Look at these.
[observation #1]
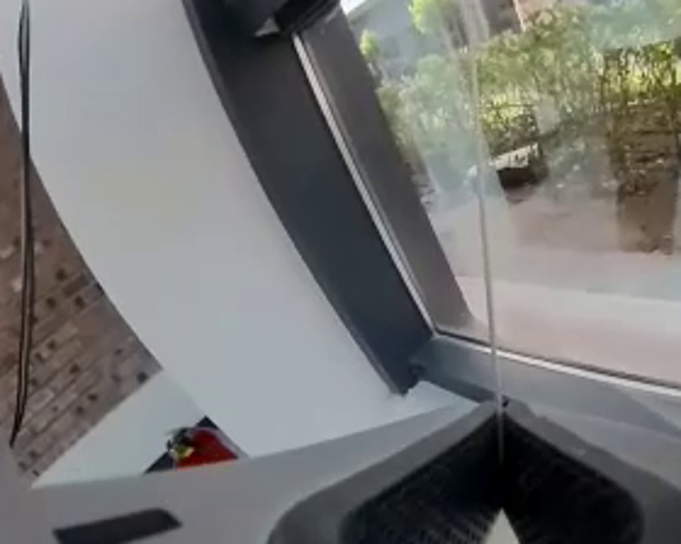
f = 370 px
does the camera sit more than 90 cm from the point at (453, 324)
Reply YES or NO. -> NO
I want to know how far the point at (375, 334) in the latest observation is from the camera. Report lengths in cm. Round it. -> about 64 cm
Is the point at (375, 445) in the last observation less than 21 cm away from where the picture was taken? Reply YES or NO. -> YES
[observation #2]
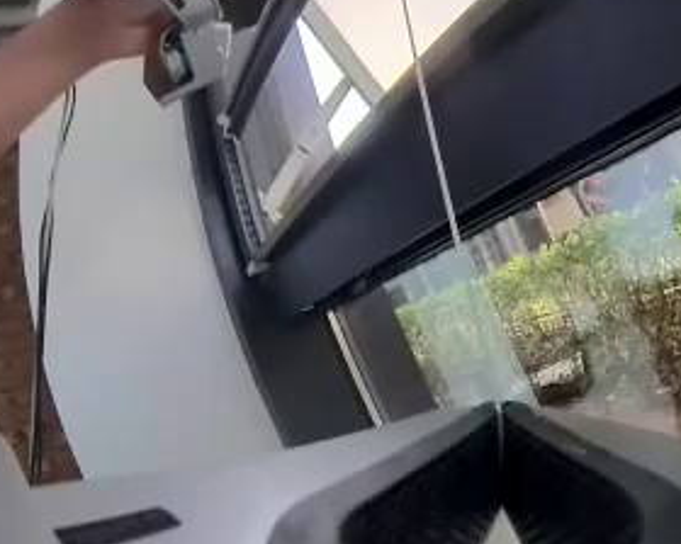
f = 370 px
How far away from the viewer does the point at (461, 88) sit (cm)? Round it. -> about 18 cm
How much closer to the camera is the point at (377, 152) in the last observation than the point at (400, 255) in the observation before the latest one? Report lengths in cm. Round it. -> 38 cm
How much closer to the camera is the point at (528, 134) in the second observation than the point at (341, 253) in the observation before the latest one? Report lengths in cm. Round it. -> 44 cm
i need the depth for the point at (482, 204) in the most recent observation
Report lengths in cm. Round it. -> about 24 cm
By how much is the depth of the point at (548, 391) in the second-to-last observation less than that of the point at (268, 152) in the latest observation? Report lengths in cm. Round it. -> 13 cm
